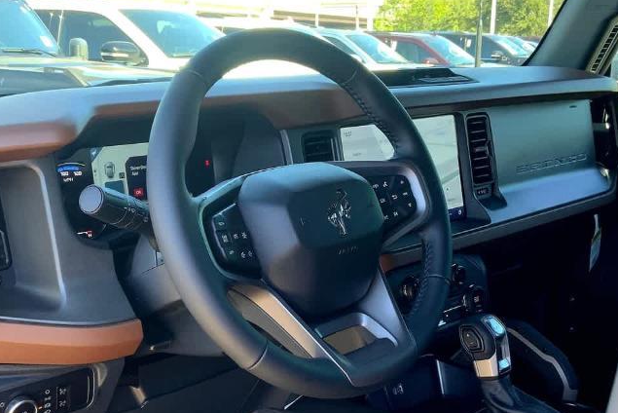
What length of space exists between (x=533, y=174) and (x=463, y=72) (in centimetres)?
47

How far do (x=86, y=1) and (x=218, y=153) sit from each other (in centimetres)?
552

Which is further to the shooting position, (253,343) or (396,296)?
(396,296)

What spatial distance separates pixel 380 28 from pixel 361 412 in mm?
8913

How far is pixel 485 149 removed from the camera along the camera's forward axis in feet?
9.69

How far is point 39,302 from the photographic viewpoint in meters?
1.76

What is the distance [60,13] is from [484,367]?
221 inches

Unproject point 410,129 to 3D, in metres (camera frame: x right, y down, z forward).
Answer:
(0.23, -0.18, 1.97)

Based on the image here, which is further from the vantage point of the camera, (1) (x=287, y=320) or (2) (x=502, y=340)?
(2) (x=502, y=340)

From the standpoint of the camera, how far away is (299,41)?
1703 mm

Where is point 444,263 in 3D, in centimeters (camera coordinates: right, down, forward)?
(30, 13, 190)

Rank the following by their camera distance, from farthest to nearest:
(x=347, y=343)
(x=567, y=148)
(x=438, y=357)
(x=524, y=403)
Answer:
1. (x=567, y=148)
2. (x=438, y=357)
3. (x=524, y=403)
4. (x=347, y=343)

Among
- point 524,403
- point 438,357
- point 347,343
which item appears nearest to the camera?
point 347,343

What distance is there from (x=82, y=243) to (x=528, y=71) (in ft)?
7.19

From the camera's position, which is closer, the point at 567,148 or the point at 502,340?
the point at 502,340

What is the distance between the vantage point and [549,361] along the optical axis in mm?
2626

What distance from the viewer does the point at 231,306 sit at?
1450 mm

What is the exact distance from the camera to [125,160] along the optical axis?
6.47ft

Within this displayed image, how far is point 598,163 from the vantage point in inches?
142

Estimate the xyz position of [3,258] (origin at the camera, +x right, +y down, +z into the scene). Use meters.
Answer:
(-0.64, 0.11, 1.77)

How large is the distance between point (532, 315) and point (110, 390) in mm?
2077

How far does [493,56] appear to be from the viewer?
549 centimetres

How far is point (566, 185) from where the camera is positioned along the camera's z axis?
10.9ft
